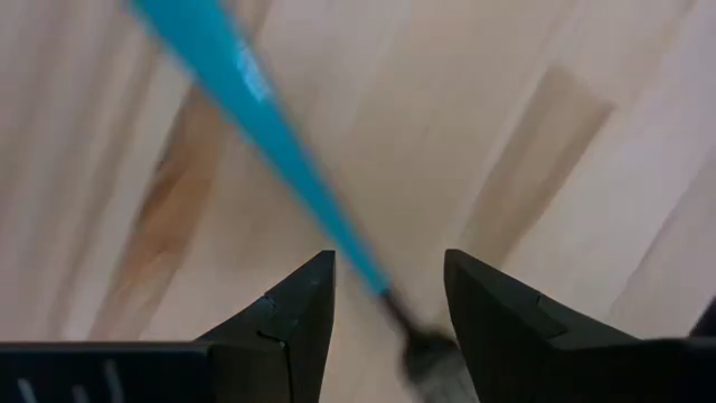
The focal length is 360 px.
**Question:** how to center the jaws on the teal-handled fork @ (x=257, y=101)? left or right, up or down, how much
I need it in centimetres. No need to be exact.
**Answer:** Left: 4 centimetres and up: 5 centimetres

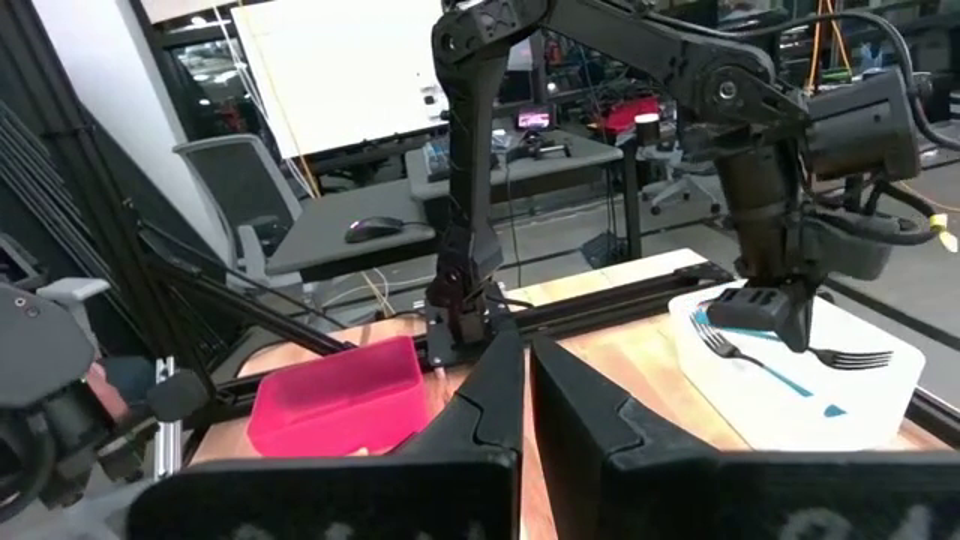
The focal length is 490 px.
**Question:** how to center the jaws on the dark fork @ (x=849, y=357)? left or right, up or down, how much
I need it in centimetres. No need to be exact.
**Answer:** Right: 31 centimetres and down: 17 centimetres

